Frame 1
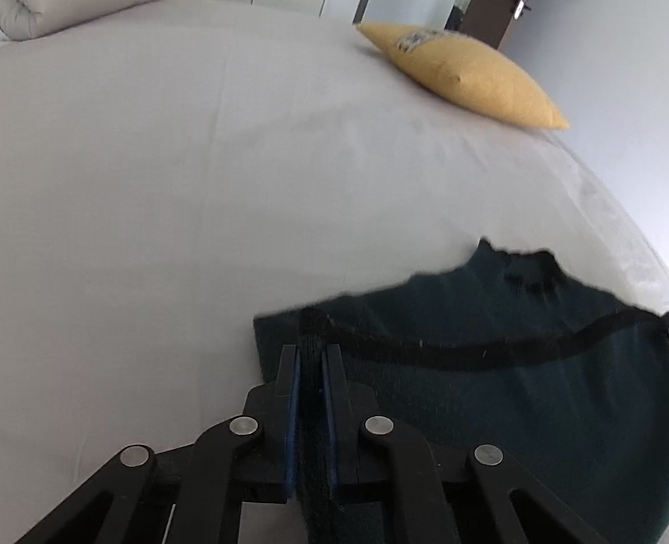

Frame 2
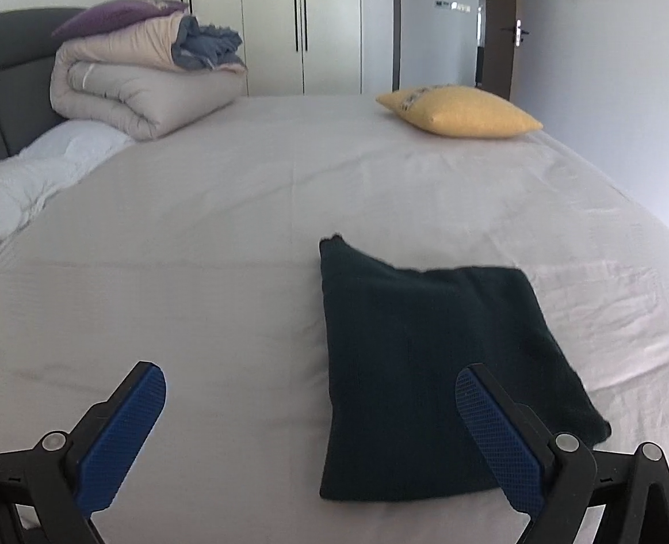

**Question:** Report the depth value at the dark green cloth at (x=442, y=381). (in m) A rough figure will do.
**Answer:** approx. 0.35 meters

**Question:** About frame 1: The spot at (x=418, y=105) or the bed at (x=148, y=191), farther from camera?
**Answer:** the spot at (x=418, y=105)

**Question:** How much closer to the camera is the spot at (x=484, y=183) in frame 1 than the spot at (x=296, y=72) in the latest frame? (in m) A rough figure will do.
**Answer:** 1.89 meters

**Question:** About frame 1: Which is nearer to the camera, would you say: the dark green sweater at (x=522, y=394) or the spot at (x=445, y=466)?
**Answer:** the spot at (x=445, y=466)

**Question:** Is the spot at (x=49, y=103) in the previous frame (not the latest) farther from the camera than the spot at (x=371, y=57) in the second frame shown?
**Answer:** no

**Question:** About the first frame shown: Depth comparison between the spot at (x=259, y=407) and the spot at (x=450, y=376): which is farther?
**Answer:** the spot at (x=450, y=376)

